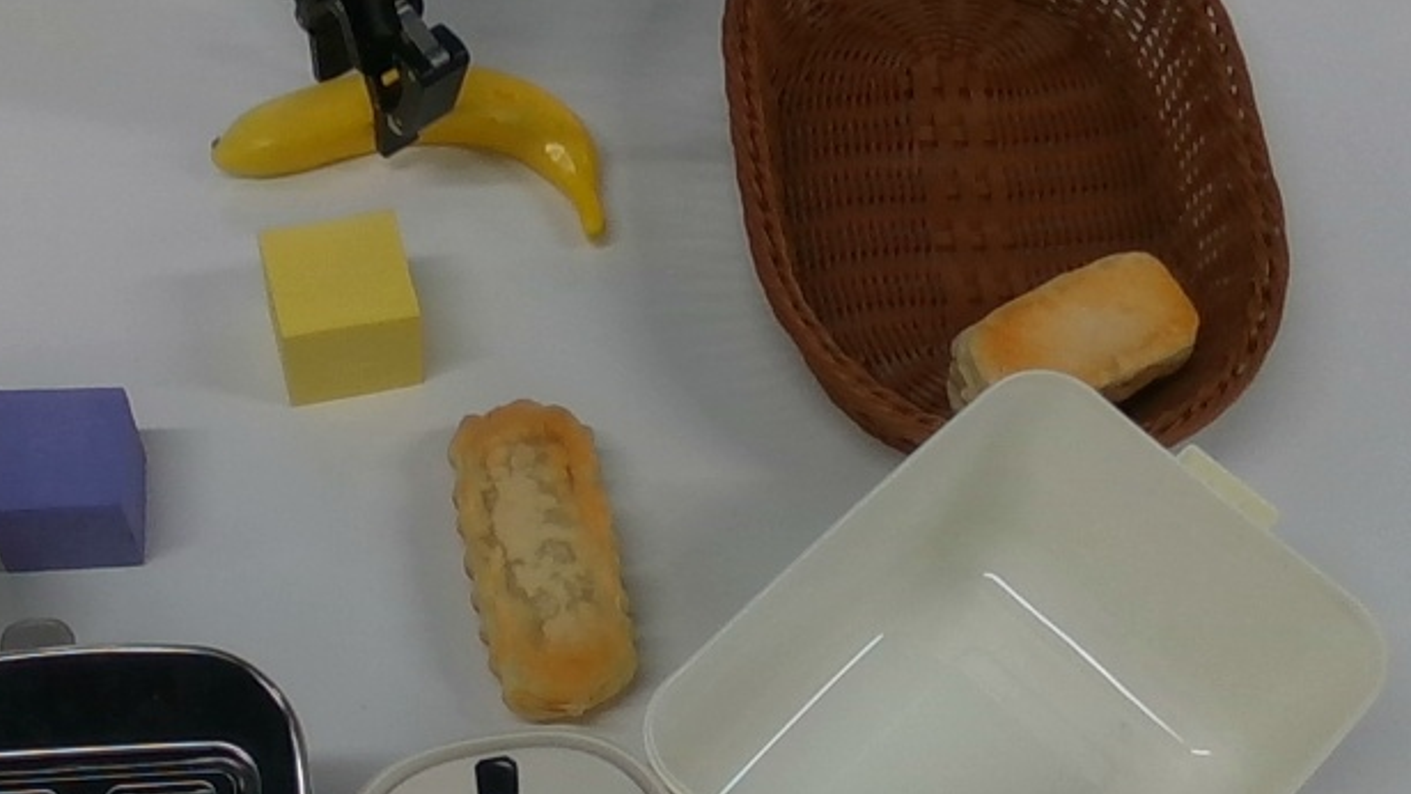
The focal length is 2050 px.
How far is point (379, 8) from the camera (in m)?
0.901
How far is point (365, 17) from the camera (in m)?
0.919
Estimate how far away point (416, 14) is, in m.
0.906
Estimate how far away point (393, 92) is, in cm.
95.5
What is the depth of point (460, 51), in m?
0.907
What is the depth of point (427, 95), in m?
0.924
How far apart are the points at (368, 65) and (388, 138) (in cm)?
5.8
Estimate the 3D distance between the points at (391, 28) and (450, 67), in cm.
3.1
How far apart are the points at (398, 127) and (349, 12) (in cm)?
7.6
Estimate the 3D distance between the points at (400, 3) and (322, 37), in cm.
10.1
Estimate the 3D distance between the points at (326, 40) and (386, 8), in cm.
10.8
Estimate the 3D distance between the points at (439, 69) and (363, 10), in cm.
4.6
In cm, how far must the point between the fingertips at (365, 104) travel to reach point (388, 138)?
3.4
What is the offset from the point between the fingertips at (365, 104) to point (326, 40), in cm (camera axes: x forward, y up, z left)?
-1.5, 2.8, 1.8
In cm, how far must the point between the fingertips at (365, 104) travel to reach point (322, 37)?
3.9
